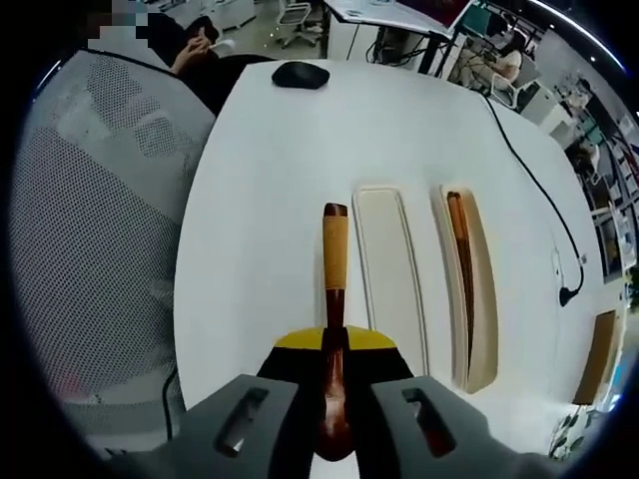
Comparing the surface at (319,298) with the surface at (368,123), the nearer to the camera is the surface at (319,298).
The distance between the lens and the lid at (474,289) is 187 millimetres.
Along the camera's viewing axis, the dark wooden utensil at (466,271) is 193 millimetres out.
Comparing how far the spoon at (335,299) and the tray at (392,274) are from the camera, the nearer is the spoon.
